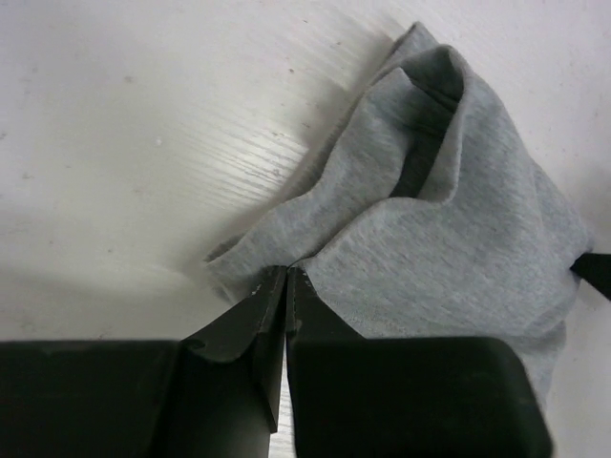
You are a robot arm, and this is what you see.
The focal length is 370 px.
Q: Give me the range from the camera to the spot at 227,19.
(A) 0.080 metres
(B) 0.154 metres
A: (B) 0.154 metres
Q: Need depth of the spot at 517,175 from the camera.
(A) 0.080 metres
(B) 0.168 metres
(C) 0.038 metres
A: (B) 0.168 metres
Q: At what distance from the camera does the spot at 483,127 appear?
(A) 0.038 metres
(B) 0.079 metres
(C) 0.163 metres
(D) 0.018 metres
A: (C) 0.163 metres
Q: As seen in the photo, which lies farther from the camera: the spot at 305,134 or the spot at 587,424?
(A) the spot at 587,424
(B) the spot at 305,134
A: (A) the spot at 587,424
